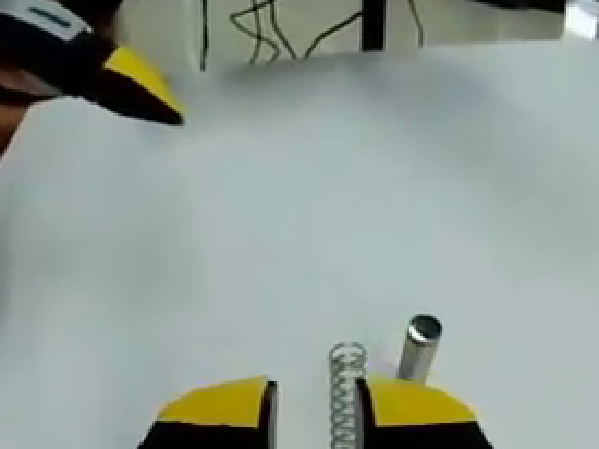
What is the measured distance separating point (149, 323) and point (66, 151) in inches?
8.95

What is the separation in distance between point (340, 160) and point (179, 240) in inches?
5.34

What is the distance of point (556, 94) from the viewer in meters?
0.442

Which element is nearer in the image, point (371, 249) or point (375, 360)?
point (375, 360)

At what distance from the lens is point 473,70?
1.629 ft

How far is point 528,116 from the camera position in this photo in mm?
396

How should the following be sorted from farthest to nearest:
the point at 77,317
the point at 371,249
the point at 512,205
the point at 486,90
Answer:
the point at 486,90 → the point at 512,205 → the point at 371,249 → the point at 77,317

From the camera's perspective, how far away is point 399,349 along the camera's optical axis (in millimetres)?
203

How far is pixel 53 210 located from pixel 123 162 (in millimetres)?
74

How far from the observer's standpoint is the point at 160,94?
0.207m

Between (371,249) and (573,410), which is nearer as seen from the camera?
(573,410)

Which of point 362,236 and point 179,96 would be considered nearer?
point 362,236

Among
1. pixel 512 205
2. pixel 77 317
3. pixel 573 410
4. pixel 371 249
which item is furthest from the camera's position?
pixel 512 205

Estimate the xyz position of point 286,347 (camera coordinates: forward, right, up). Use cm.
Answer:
(20.8, -0.6, -5.7)

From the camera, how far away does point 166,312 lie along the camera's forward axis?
22.6cm

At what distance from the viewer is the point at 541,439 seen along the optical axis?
0.158 metres

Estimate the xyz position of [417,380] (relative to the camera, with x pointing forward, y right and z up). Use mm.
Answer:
(158, 42, -57)

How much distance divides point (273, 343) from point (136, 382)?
66 mm

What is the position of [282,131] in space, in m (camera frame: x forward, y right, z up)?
(0.380, -0.014, 0.077)

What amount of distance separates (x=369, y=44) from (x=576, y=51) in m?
0.329

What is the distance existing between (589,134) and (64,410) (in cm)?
45.4

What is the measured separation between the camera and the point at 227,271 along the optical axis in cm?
24.9

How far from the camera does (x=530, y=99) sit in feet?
1.410
